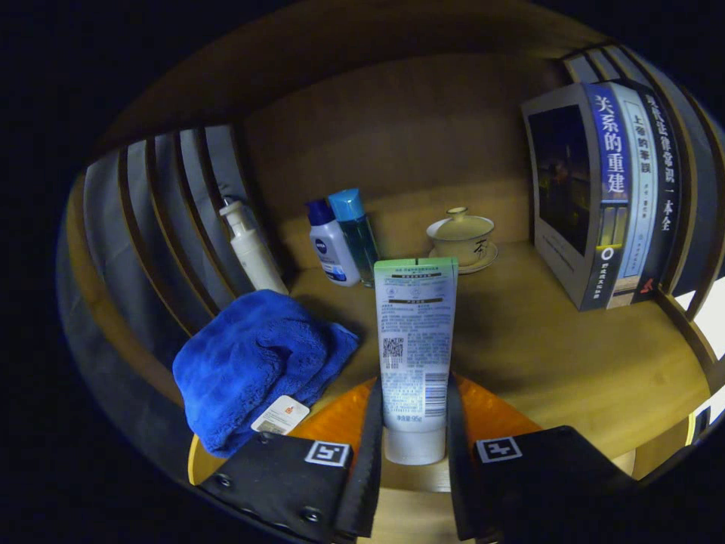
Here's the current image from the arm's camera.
How far is point 341,445 from point 487,279 (cm)? about 27.5 centimetres
Between point 388,148 and point 242,391, which is further from where the shot was taken? point 388,148
From the camera's viewpoint, is point 487,279 closer in than point 341,445? no
